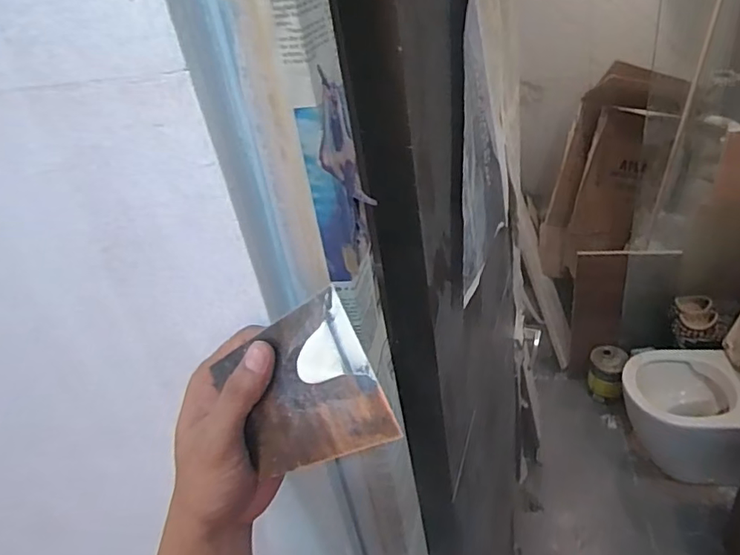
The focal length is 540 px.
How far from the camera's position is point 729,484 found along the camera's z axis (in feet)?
5.575

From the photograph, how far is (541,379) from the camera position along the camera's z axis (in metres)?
2.294

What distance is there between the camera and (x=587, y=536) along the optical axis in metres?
1.793

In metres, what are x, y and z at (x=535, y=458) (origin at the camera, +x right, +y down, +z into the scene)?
(0.620, 0.676, 1.978)

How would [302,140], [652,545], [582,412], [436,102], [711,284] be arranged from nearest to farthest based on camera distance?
1. [302,140]
2. [436,102]
3. [652,545]
4. [711,284]
5. [582,412]

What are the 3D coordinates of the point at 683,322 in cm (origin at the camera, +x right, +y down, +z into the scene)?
(117.3, 16.7, 191.4)

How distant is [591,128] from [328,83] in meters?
2.178

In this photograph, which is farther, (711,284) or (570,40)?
(570,40)

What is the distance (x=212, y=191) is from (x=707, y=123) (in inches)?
98.52

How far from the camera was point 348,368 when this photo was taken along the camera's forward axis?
12.84 inches

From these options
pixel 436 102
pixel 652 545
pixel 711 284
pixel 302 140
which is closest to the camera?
pixel 302 140

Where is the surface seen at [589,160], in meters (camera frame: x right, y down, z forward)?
(0.959, -0.510, 2.255)

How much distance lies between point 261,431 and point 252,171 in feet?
0.532

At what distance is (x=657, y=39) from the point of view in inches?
84.43

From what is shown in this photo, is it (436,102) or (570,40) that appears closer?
(436,102)

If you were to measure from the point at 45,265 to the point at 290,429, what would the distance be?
193mm

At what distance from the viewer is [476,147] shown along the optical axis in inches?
22.69

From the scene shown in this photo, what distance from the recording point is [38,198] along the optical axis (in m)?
0.339

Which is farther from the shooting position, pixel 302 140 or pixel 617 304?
pixel 617 304

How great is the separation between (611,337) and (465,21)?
6.225 ft

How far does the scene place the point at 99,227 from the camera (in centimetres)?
34.1

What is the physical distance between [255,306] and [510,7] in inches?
26.07

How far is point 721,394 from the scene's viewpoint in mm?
1797
